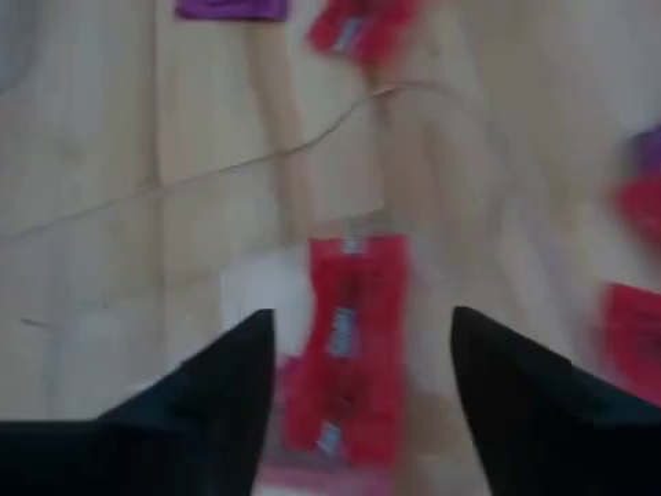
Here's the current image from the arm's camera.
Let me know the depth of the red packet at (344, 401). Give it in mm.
From where the picture was taken, the red packet at (344, 401) is about 211 mm away.
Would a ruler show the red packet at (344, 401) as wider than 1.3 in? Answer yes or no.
yes
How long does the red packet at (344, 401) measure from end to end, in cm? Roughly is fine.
Measured along its longest side, the red packet at (344, 401) is about 11 cm.
